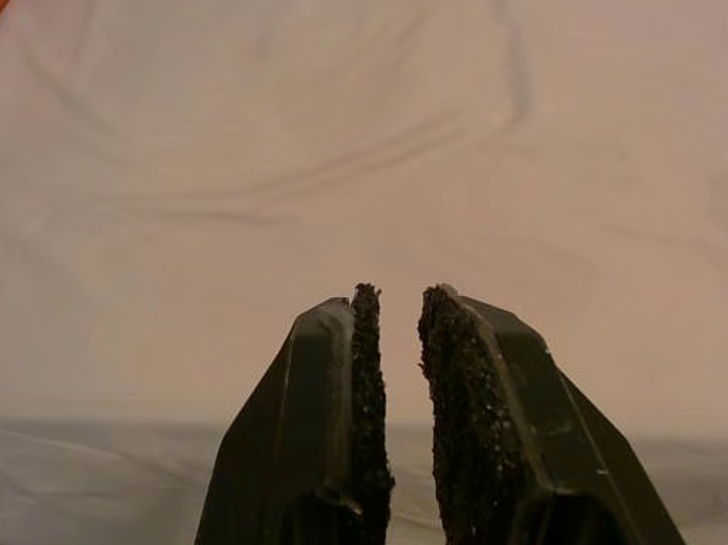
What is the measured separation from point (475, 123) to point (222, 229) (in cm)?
20.7

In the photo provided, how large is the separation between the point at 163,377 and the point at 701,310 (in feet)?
1.074

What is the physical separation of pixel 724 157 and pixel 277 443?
1.551 ft

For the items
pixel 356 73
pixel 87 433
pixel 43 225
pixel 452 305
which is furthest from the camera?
pixel 356 73

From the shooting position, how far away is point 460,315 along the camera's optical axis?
0.088 meters

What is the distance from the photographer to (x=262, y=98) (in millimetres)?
448

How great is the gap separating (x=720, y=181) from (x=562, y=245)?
139 mm

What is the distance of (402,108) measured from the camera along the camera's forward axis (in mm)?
448

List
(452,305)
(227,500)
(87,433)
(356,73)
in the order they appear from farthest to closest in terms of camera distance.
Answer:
(356,73) → (87,433) → (452,305) → (227,500)

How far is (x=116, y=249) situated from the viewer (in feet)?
1.212

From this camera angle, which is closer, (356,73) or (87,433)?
(87,433)

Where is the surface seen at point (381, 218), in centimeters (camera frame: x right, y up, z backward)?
(1.1, 3.7, -39.1)

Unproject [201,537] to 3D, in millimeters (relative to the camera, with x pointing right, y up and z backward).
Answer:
(-17, -28, -60)

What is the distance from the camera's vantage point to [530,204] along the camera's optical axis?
0.403 metres

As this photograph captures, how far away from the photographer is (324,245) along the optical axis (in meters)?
0.377

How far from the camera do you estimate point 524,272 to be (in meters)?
0.373

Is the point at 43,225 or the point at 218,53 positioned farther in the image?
the point at 218,53

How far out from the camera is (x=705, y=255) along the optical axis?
38.7 cm

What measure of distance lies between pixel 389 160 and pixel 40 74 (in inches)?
11.45

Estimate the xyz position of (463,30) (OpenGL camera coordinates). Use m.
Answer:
(0.087, 0.211, -0.504)

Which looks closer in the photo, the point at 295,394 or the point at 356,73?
the point at 295,394

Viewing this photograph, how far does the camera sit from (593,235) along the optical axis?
391 mm

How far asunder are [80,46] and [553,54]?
0.398 m
